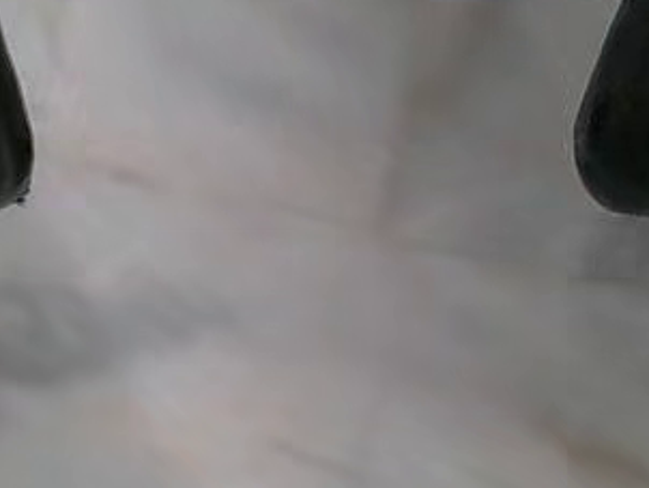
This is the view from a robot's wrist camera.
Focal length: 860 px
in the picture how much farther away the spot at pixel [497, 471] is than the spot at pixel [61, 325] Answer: 10.8 cm
